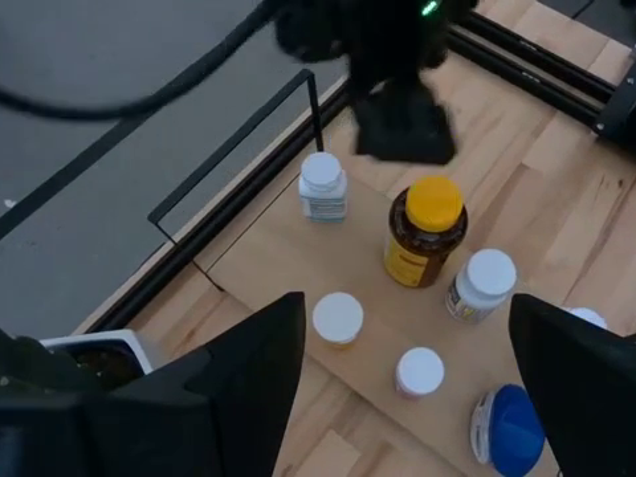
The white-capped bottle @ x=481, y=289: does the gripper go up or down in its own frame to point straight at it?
To aim directly at the white-capped bottle @ x=481, y=289, the end effector must shift, in its own frame, down.

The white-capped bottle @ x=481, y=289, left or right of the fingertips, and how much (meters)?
In the left-right direction, the white-capped bottle @ x=481, y=289 is displaced from the claw by 0.080 meters right.

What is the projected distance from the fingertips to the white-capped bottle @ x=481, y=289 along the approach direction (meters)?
Along where the gripper points, the separation between its tips and the white-capped bottle @ x=481, y=289 is 0.238 meters.

